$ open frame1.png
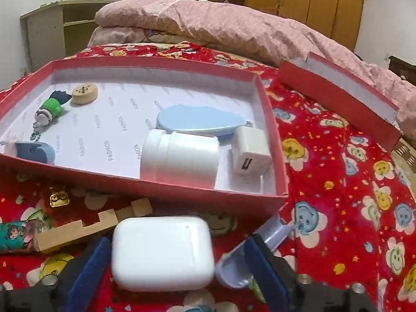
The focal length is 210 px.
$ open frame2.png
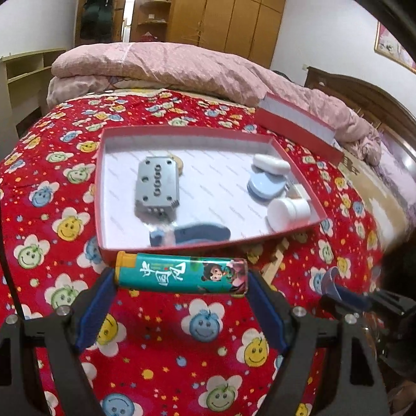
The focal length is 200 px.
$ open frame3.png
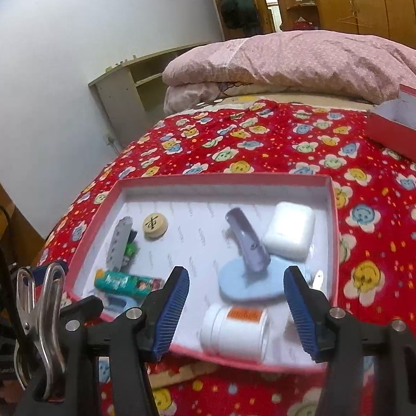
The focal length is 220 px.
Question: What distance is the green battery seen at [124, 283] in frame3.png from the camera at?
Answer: 19.0 centimeters.

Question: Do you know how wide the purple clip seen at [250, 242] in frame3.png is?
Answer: 2.0 centimeters.

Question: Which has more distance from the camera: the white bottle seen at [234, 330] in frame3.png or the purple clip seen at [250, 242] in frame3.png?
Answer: The purple clip.

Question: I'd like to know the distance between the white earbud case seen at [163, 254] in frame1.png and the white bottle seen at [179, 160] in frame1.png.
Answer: 5.0 centimeters.

